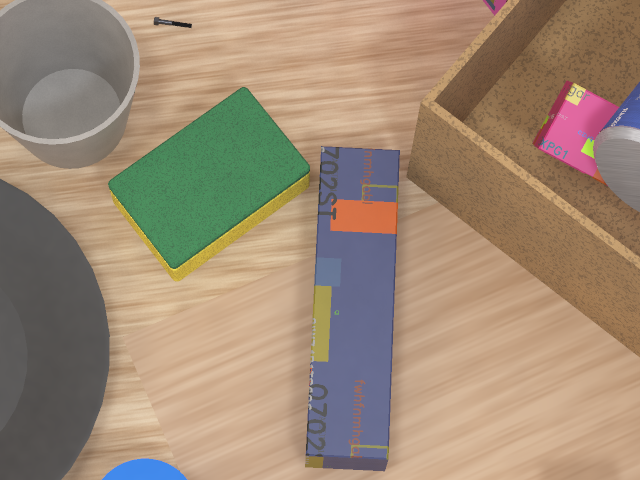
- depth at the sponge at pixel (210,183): 1014 millimeters
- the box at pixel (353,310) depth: 988 millimeters
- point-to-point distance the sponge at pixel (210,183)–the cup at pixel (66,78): 117 millimeters
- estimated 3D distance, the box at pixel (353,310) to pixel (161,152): 141 millimeters
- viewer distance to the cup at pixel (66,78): 1061 millimeters
